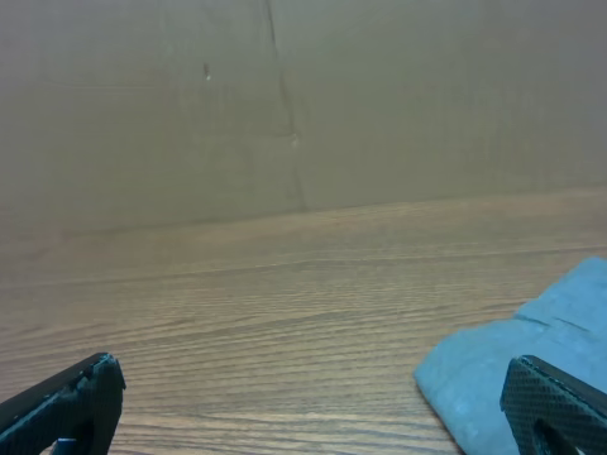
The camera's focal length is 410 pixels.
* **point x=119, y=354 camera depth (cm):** 40.8
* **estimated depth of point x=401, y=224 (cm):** 55.4
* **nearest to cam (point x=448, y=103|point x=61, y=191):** point x=448, y=103
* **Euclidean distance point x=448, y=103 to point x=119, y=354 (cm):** 49.3
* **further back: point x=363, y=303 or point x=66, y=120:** point x=66, y=120
